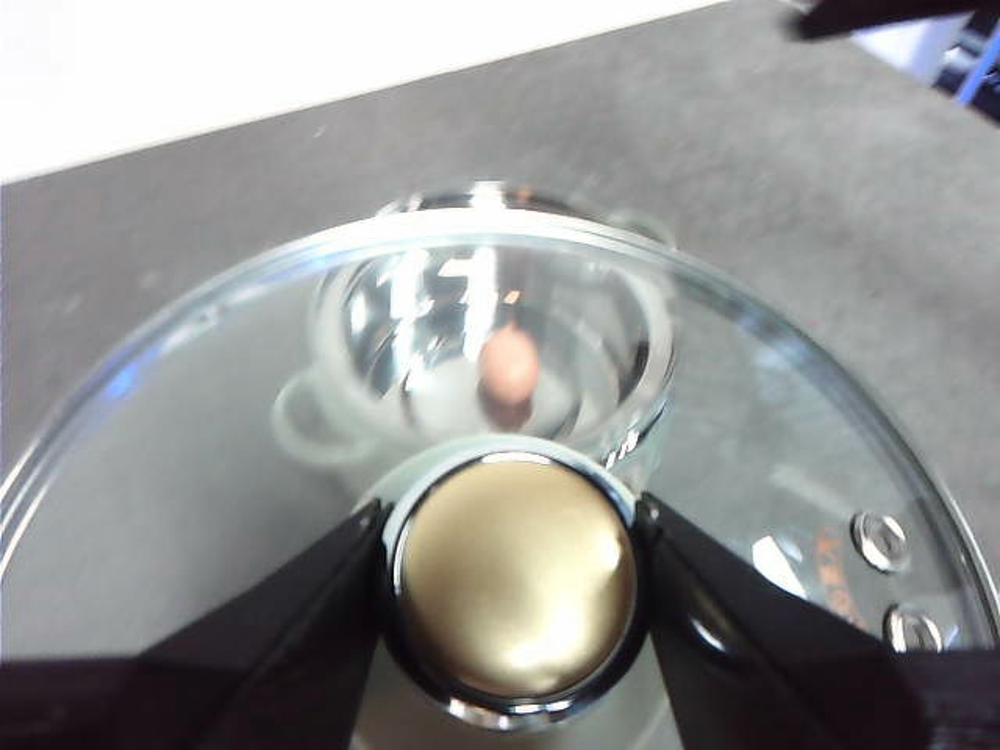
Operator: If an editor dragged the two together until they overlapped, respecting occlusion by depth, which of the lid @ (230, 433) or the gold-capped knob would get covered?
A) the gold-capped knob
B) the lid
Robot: B
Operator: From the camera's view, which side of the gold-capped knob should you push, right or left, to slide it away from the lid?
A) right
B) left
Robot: B
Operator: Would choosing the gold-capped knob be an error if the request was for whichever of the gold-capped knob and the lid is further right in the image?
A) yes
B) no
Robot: B
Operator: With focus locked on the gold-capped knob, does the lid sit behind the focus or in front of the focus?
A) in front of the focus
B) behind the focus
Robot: B
